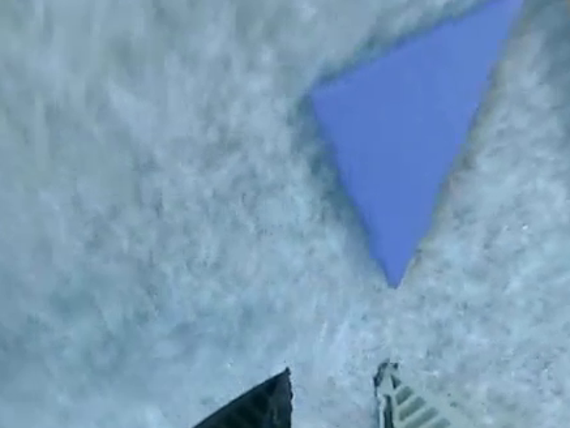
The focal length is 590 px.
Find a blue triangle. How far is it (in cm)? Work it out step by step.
Location: (395, 116)
Opposite edges: (324, 83), (463, 143)
Apparent size = sqrt((463 - 324)^2 + (143 - 83)^2) = 151 px
Actual size: about 3.2 cm
Depth = focal length * actual size / apparent size = 590 * 3.2 / 151 = 12.5 cm
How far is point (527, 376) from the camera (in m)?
0.162
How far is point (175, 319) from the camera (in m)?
0.151
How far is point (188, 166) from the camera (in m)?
0.132
